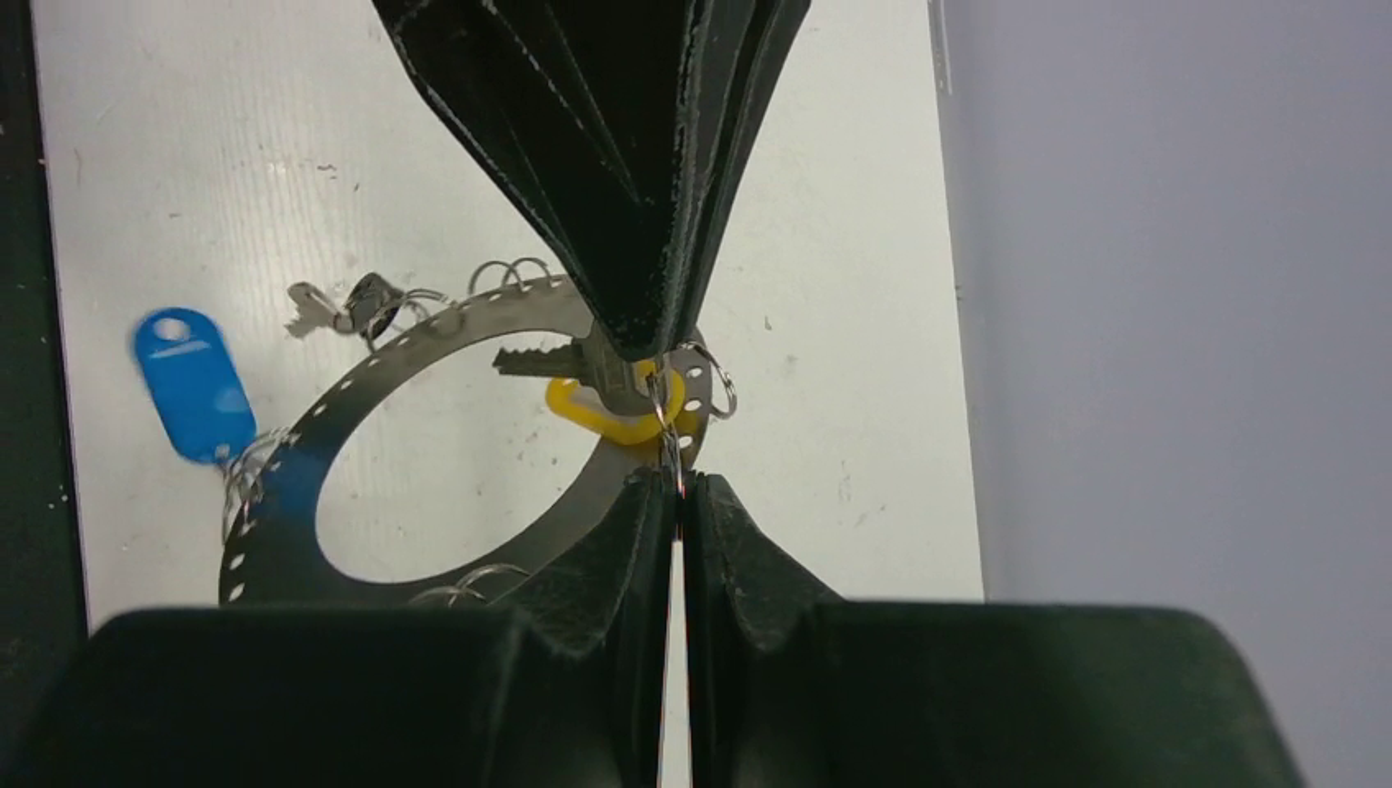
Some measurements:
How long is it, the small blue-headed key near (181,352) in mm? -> It's 74 mm long.
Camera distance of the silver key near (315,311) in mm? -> That's 357 mm.
